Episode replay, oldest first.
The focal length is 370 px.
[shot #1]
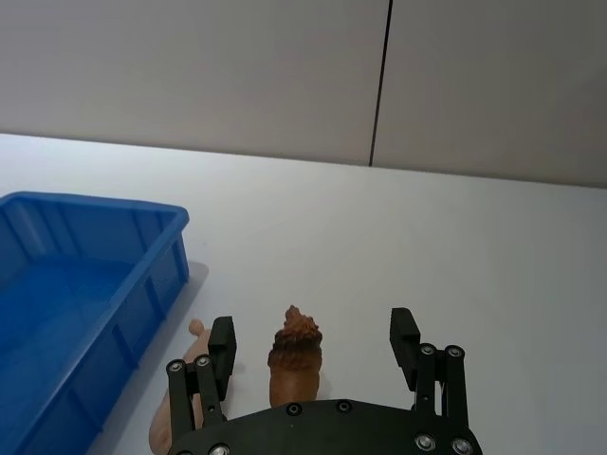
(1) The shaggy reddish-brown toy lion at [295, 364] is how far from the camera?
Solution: 22.4 cm
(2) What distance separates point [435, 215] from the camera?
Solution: 45.8 cm
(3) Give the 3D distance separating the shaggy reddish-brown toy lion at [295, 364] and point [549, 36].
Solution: 47.1 cm
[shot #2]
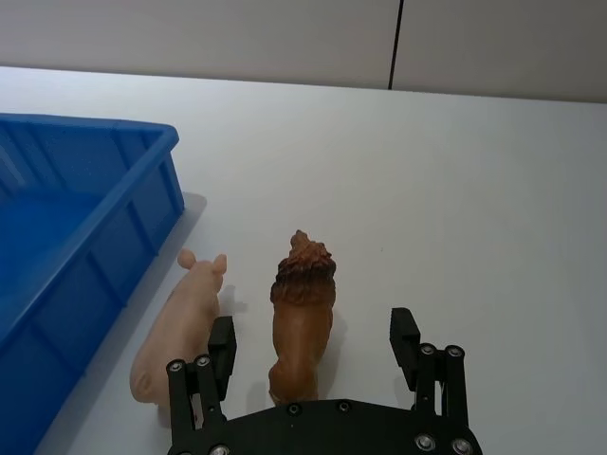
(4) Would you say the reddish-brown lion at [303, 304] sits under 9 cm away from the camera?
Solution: nope
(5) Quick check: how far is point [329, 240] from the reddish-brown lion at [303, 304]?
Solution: 12.1 cm
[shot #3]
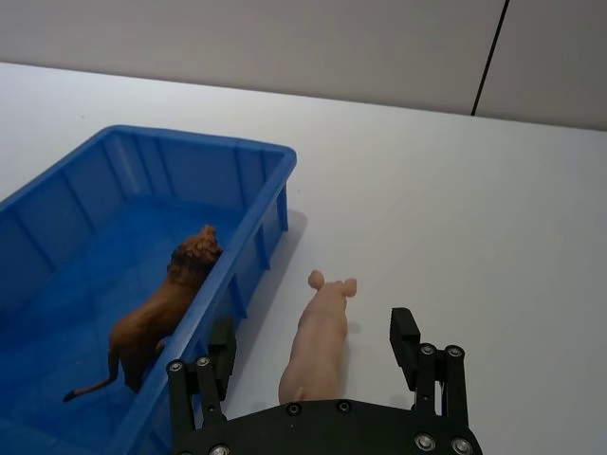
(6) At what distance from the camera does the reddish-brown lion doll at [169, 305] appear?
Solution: 21.3 cm
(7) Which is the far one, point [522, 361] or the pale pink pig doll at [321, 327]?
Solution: point [522, 361]
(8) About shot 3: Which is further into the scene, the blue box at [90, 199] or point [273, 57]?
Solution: point [273, 57]
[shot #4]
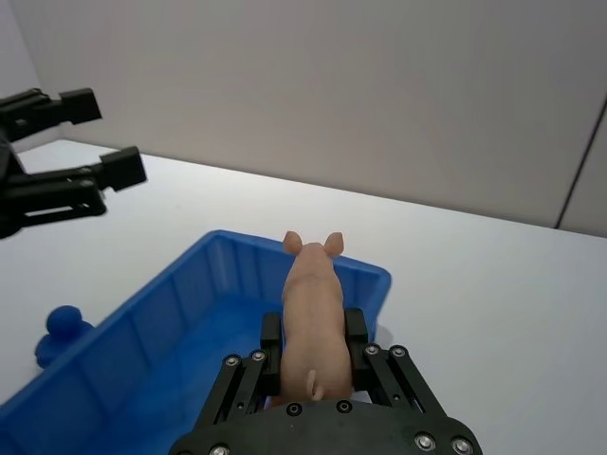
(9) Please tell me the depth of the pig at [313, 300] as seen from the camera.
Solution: 15.5 cm
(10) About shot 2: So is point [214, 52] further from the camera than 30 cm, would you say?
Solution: yep
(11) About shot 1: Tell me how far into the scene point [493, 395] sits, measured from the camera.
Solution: 26.9 cm
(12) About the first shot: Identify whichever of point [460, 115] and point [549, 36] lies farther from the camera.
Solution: point [460, 115]
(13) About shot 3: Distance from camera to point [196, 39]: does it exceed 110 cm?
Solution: nope
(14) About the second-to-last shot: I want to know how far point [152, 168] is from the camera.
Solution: 34.4 cm
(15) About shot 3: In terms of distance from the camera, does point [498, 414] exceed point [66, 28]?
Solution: nope
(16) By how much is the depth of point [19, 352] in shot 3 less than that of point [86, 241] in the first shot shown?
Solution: 11.6 cm
